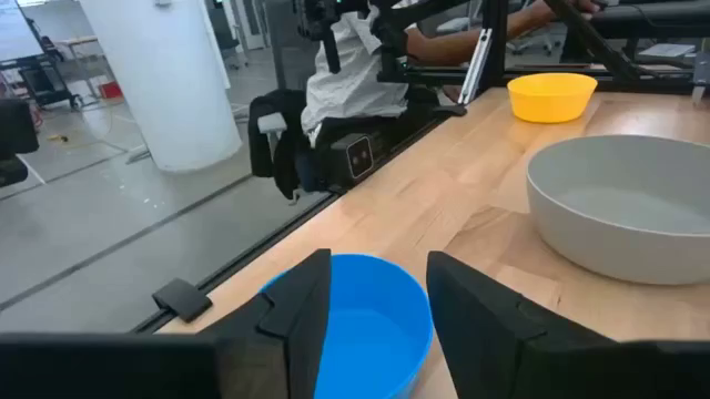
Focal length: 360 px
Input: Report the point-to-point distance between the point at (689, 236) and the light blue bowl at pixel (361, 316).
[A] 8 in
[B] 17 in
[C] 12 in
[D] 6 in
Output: [A]
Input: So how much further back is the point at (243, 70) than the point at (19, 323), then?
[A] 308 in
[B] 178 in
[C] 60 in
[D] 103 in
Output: [D]
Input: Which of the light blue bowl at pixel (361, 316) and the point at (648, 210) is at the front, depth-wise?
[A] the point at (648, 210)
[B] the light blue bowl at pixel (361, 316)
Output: [B]
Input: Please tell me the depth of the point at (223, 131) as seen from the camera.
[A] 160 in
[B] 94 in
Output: [B]
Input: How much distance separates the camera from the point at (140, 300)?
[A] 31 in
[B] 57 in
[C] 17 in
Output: [B]
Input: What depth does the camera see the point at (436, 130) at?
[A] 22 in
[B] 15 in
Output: [A]
